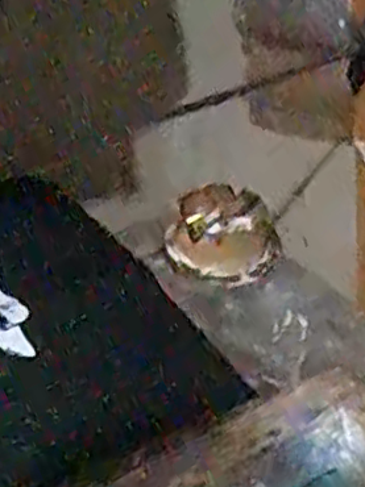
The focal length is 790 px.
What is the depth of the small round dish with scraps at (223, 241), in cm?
73.7
